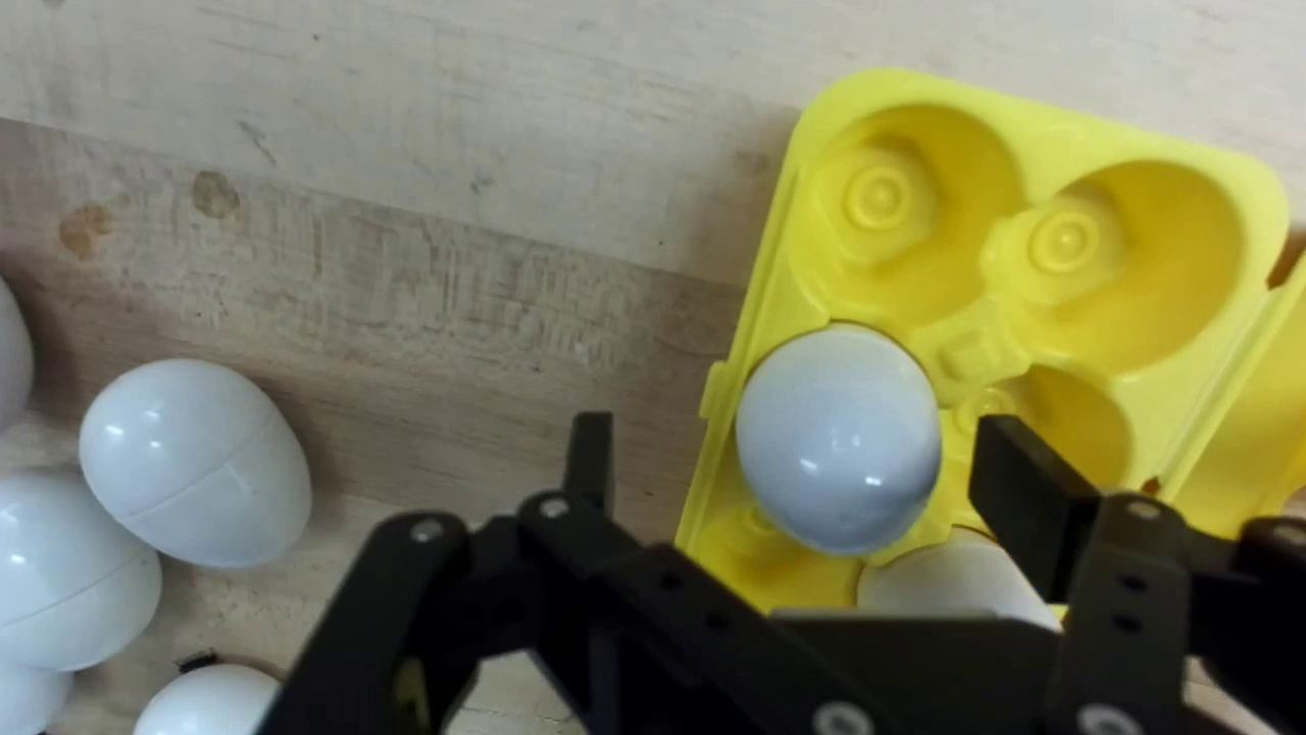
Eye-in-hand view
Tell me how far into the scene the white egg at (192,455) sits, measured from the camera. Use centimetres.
It's 18.5 centimetres away.
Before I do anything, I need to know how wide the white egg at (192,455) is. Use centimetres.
About 6.1 centimetres.
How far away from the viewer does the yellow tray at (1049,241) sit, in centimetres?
The yellow tray at (1049,241) sits about 18.1 centimetres away.
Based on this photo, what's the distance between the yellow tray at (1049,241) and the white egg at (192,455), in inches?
roughly 8.5 inches
